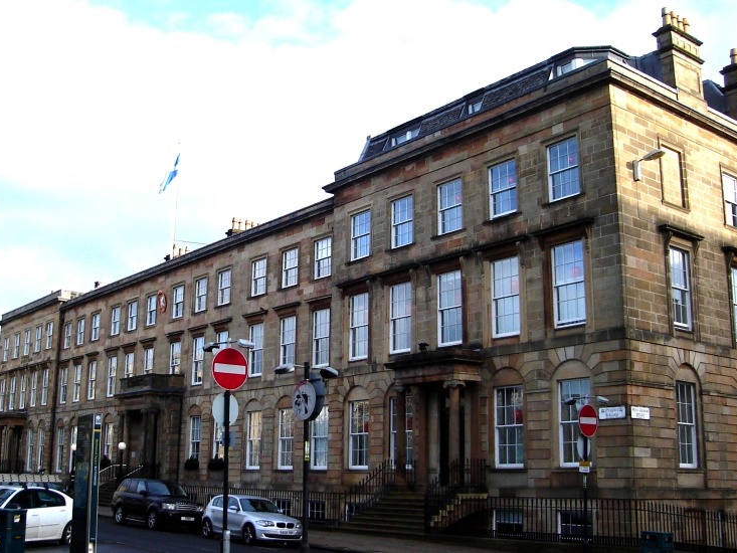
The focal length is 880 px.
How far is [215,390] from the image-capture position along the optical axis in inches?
1625

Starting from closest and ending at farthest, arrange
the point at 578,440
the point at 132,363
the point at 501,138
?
the point at 578,440, the point at 501,138, the point at 132,363

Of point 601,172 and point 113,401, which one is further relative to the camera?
point 113,401

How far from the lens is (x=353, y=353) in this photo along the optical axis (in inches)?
1311

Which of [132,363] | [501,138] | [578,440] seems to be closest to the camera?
[578,440]

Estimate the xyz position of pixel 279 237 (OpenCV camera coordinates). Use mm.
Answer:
(-4040, -1748, 39620)

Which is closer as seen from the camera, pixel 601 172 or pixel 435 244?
pixel 601 172

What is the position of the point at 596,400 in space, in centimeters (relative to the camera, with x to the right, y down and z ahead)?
(623, 339, 2398)

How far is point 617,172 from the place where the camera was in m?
24.7

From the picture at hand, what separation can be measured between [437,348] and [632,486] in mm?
8362

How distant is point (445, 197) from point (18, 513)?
18.1 metres

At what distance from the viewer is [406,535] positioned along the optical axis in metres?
26.1

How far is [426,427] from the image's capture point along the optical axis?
94.4ft

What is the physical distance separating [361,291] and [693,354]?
12361mm

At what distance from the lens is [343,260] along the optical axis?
112 ft

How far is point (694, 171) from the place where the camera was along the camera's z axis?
2736 cm

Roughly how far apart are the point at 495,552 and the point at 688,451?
652cm

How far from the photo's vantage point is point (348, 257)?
34.1m

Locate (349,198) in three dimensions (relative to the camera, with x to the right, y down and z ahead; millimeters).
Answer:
(-751, -3063, 34499)

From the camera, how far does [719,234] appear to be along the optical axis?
91.2ft

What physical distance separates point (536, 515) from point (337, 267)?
13.4 meters

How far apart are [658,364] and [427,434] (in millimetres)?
7964

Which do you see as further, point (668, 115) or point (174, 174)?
point (174, 174)
